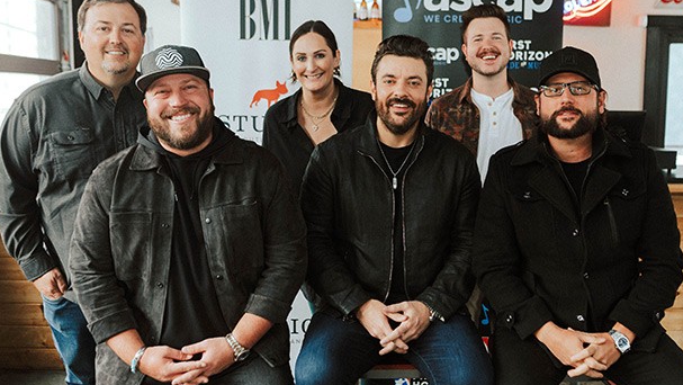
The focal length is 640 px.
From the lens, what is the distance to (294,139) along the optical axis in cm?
245

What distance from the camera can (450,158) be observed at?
2055 mm

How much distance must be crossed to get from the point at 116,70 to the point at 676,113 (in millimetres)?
5169

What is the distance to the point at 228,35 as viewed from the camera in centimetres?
272

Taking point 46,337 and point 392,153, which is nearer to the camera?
point 392,153

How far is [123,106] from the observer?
6.76ft

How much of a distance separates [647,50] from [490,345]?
439 centimetres

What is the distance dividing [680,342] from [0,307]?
341 cm

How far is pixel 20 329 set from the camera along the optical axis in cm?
331

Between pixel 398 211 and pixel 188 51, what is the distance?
781 millimetres

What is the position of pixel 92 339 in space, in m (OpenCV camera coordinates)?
(-0.81, 0.48, 2.13)

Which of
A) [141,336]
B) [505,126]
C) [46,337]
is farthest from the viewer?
[46,337]

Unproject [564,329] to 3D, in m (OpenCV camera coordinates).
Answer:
(0.67, 0.41, 1.90)

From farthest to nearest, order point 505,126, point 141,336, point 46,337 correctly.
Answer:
point 46,337 → point 505,126 → point 141,336

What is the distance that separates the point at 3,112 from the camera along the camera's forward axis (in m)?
4.32

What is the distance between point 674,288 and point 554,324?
395mm

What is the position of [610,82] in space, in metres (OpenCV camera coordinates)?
(2.35, -0.96, 5.53)

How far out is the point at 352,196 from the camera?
2.04m

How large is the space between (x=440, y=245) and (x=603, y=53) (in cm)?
420

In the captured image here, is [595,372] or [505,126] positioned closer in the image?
[595,372]

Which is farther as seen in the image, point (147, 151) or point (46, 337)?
point (46, 337)

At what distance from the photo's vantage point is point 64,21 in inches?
197

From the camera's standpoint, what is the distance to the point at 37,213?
209cm
